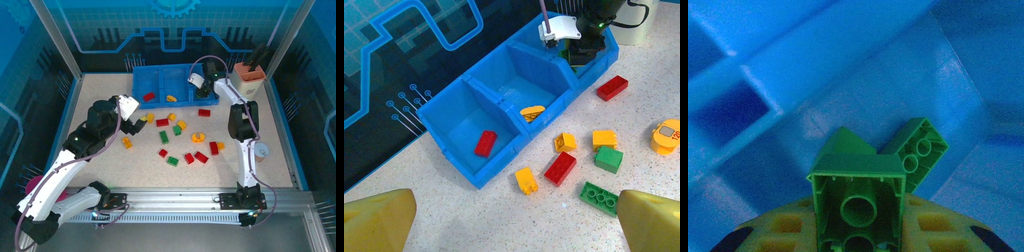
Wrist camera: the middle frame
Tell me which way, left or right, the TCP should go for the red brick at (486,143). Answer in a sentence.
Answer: To grasp the red brick at (486,143), the jaws have to slide left.
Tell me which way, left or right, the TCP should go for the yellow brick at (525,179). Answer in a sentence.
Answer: To grasp the yellow brick at (525,179), the jaws have to slide right.
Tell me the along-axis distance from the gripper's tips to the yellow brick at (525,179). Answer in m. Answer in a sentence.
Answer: Measured along the approach axis, the fingertips are short of the yellow brick at (525,179) by 0.237 m.
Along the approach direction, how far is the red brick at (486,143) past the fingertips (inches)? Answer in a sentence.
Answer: Ignoring sideways offset, the red brick at (486,143) is ahead of the fingertips along the tool axis by 13.6 in.
